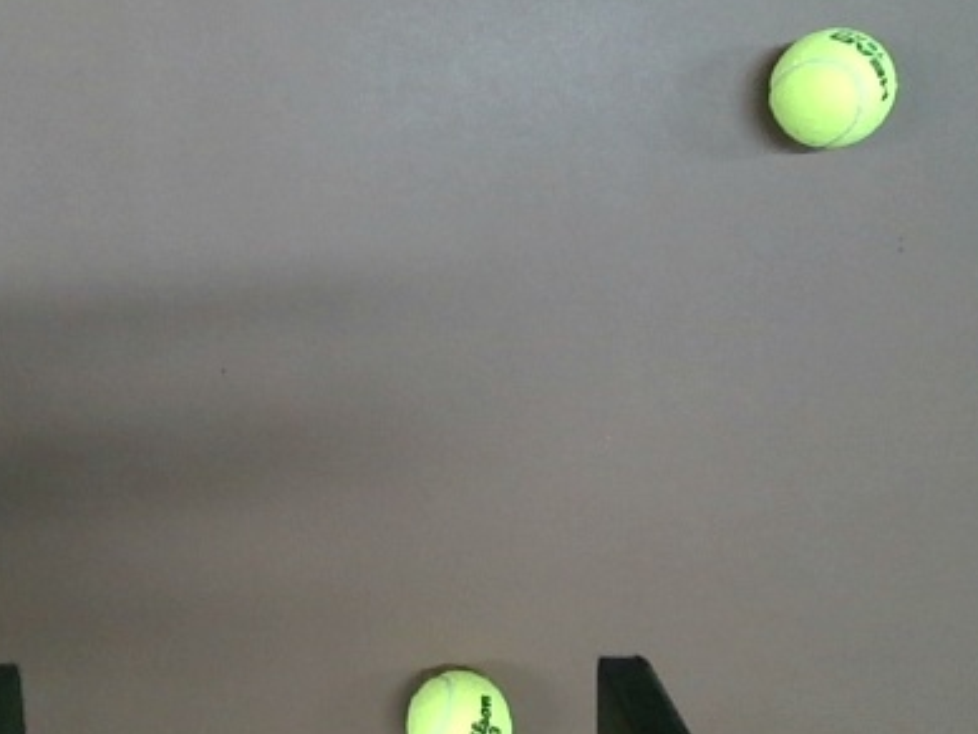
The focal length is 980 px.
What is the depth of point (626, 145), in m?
0.59
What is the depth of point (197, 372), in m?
0.62
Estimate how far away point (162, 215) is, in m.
0.60
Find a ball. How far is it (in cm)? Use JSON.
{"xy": [833, 87], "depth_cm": 53.1}
